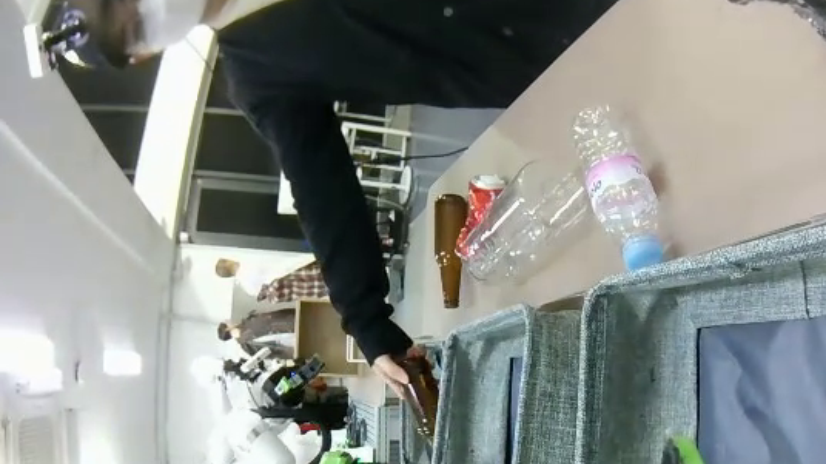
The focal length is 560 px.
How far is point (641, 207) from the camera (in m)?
0.450
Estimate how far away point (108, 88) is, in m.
4.166
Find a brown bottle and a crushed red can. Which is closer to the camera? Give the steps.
Brown bottle: at (450, 205), depth ≈ 94.0 cm
Crushed red can: at (487, 185), depth ≈ 80.4 cm
Compare the depths: 80.4 < 94.0
Answer: crushed red can
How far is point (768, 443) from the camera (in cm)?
32.8
